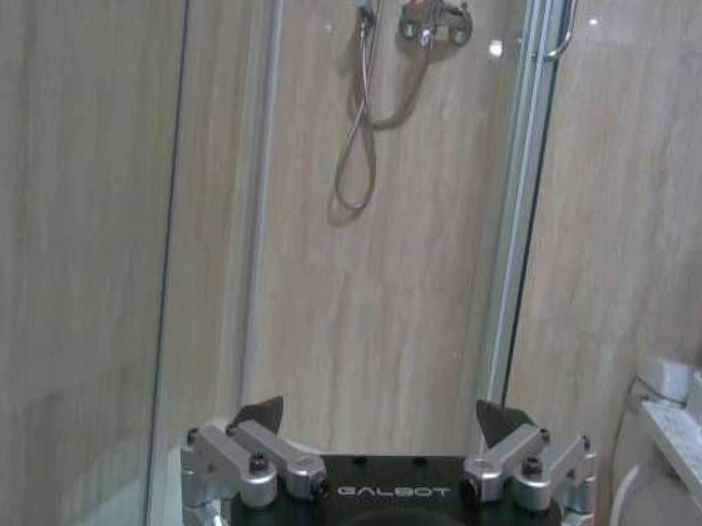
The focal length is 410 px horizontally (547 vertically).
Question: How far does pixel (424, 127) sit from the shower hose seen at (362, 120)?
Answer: Roughly 179 mm.

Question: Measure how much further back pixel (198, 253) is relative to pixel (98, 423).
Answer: Roughly 483 mm.

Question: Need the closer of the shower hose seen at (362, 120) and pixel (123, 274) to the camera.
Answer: Pixel (123, 274).

